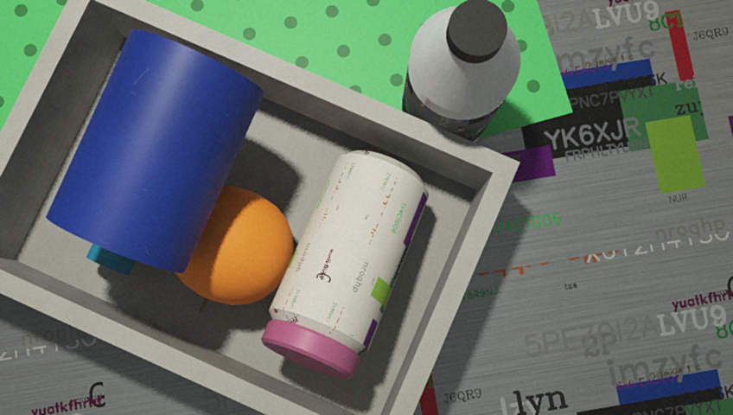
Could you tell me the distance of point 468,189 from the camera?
55.9 cm

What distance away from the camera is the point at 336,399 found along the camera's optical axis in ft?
1.774

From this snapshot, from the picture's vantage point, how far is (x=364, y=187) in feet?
1.608

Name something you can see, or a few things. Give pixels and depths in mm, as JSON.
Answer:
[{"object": "mug", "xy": [156, 152], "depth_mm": 409}, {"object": "jar", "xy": [346, 264], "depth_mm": 474}]

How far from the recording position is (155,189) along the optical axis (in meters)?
0.410

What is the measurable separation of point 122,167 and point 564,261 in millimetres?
309

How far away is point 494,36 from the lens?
0.402 meters

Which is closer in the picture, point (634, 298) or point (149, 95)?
point (149, 95)

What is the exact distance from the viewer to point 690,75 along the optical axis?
57.5 cm

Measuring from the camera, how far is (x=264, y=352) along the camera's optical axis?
0.545 m

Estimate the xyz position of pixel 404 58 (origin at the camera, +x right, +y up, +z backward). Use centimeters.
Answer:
(2.7, 10.8, -57.4)

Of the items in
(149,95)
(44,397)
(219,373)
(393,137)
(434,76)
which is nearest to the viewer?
(149,95)

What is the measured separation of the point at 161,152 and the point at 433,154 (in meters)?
0.179

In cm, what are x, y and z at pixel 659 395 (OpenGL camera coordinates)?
(20.1, -12.9, -54.6)

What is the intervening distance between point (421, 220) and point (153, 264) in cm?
20.6

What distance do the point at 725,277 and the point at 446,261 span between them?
19.6 cm

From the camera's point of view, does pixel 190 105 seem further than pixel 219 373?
No

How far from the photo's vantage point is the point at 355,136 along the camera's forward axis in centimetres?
55.9
